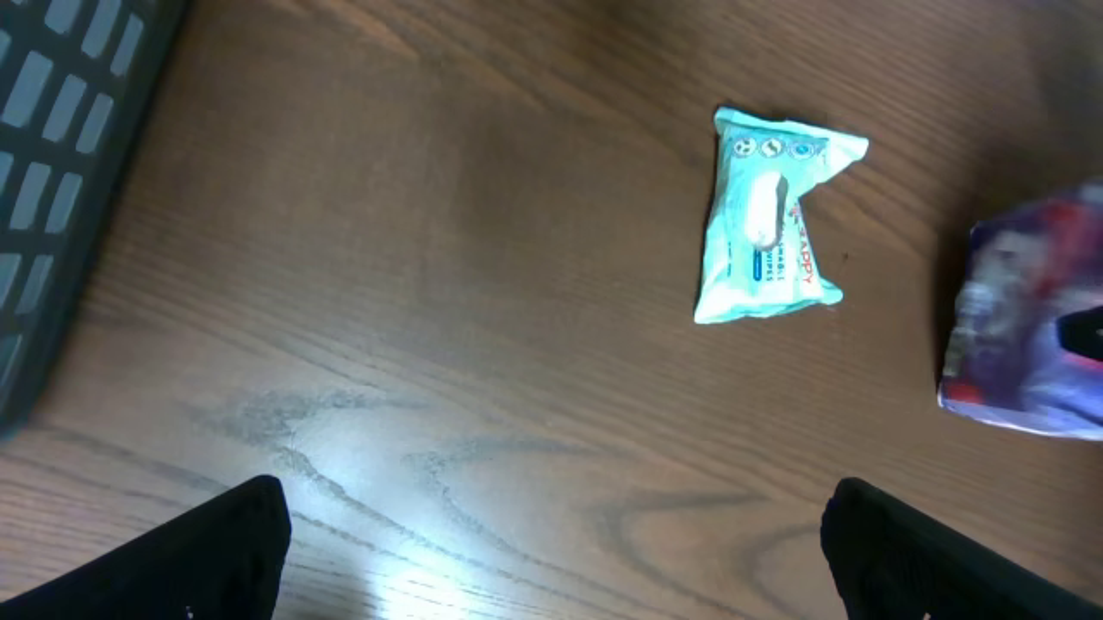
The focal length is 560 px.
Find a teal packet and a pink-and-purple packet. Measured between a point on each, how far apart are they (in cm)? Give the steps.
Teal packet: pixel (783, 155), depth ≈ 33.7 cm
Pink-and-purple packet: pixel (1024, 352), depth ≈ 31.7 cm
Difference in the image plane ≈ 17.6 cm
Depth difference = 33.7 − 31.7 = 2.0 cm
Straight-line distance = √(difference in the image plane² + depth difference²) = √(17.6² + 2.0²) = 17.7 cm
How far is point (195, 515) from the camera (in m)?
0.08
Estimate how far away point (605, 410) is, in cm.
33.6
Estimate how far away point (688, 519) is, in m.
0.35
